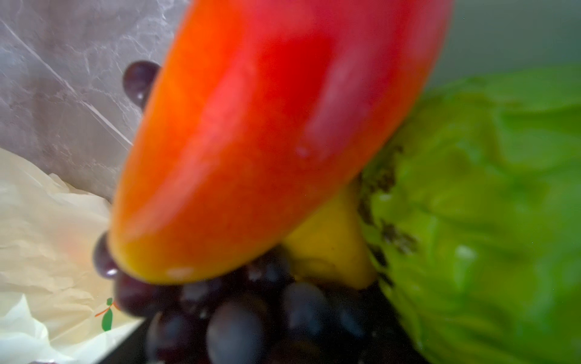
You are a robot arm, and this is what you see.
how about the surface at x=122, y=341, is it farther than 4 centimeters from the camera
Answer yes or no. Yes.
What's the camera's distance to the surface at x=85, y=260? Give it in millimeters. ~176 millimeters.
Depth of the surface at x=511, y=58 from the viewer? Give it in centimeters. ~9.2 centimeters.
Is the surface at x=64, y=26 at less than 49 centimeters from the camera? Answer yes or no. Yes.
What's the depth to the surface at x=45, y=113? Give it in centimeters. ~26.7 centimeters.
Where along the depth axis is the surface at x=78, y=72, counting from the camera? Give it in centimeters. ~21.9 centimeters.
